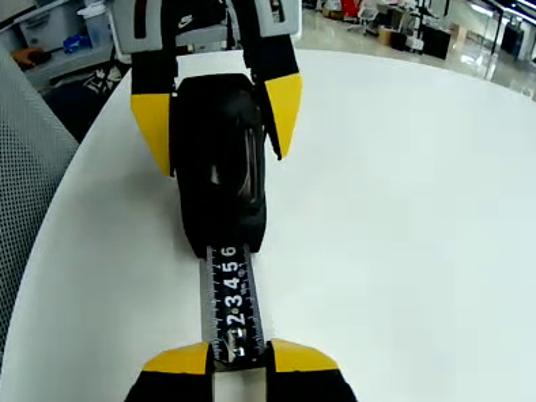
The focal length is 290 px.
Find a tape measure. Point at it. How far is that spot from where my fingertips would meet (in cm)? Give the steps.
Where the fingertips would meet: pixel (251, 339), depth ≈ 12.5 cm
Tape measure: pixel (236, 337), depth ≈ 11.9 cm
Forward = object depth - fingertip depth = 11.9 - 12.5 = -0.6 cm
Right of the fingertips ≈ -0.7 cm
Down from the fingertips ≈ -0.4 cm
Straight-line distance = √(forward² + right² + down²) = √((-0.6)² + (-0.7)² + (-0.4)²) = 1.0 cm
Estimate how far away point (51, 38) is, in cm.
90.4
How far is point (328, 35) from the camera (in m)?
3.478
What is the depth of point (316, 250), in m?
0.167
